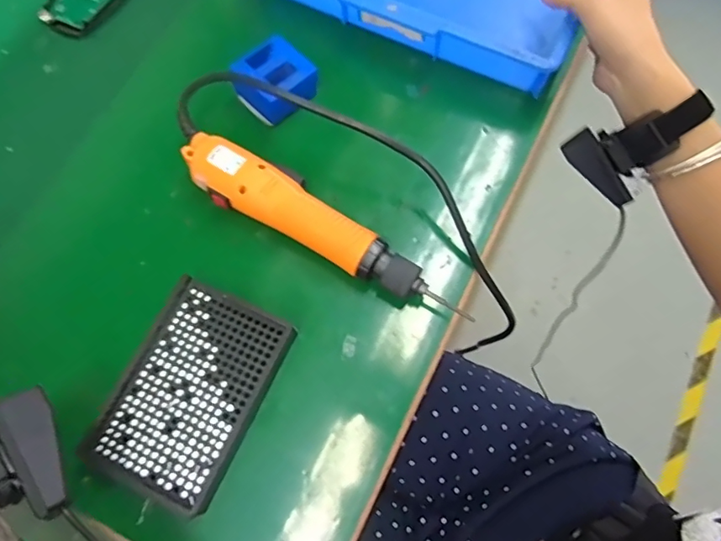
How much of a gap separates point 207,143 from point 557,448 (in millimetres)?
407

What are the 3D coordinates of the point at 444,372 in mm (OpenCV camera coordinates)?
(82, 99, 497)

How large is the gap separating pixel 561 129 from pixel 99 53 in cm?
82.0

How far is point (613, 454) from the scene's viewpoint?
48.1 centimetres

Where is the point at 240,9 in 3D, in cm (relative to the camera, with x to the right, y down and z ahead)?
(-11.2, -24.3, 47.6)

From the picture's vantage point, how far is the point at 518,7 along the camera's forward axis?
46.5cm

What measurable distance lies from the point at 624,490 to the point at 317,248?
13.32 inches

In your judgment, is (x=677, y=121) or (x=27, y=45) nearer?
(x=677, y=121)

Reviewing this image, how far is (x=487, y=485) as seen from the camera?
460 millimetres

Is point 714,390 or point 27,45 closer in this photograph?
point 27,45

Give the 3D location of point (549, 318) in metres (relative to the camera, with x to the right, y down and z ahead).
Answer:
(0.428, 0.110, 1.160)

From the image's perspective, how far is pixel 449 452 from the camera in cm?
46.9

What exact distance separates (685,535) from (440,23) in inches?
14.68

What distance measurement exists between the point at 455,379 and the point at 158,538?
11.29 inches

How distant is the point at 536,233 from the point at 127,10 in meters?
0.910

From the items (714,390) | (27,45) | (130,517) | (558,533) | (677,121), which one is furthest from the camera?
(714,390)

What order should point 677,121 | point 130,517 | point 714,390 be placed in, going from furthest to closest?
point 714,390 → point 677,121 → point 130,517

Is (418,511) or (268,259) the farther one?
(418,511)

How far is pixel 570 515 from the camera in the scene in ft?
1.374

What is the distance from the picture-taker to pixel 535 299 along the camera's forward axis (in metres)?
1.163

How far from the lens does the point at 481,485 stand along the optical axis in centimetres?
46.5

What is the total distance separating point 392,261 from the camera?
36.6cm

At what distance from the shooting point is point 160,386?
35.2 centimetres
